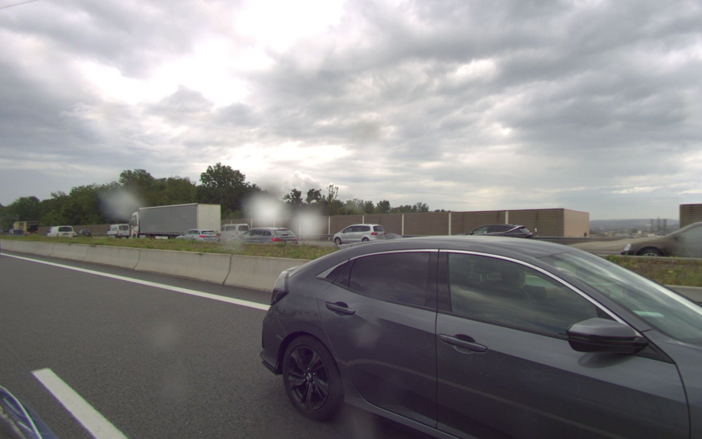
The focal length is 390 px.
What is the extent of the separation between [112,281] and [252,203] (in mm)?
59779

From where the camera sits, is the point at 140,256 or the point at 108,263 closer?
the point at 140,256

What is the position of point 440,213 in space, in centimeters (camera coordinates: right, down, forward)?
(828, -57, 3630)

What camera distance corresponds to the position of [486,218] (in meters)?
33.7

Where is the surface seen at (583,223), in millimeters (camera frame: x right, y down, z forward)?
(17051, 289, 29121)

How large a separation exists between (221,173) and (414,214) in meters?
46.7

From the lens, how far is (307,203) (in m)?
54.1

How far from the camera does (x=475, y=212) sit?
112ft

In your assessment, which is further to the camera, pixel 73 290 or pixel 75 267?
pixel 75 267

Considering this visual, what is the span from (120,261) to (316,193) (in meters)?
40.0

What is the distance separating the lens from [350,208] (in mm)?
63225

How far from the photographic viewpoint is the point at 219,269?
1066cm

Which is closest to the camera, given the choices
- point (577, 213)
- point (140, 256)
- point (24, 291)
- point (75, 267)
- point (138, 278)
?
point (24, 291)

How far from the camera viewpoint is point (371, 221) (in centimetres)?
4125

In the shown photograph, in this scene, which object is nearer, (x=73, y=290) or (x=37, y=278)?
(x=73, y=290)

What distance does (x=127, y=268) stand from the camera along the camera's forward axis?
14.4 m

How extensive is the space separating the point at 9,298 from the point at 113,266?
7249 mm

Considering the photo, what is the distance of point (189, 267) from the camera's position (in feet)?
38.4

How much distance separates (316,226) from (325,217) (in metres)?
1.76

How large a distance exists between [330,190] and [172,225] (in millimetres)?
21484

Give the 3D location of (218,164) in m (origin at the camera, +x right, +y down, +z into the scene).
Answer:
(-24.29, -9.76, 70.40)

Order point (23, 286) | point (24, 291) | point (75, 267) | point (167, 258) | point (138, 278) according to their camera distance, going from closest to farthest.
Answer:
point (24, 291)
point (23, 286)
point (138, 278)
point (167, 258)
point (75, 267)

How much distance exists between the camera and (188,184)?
76.6m
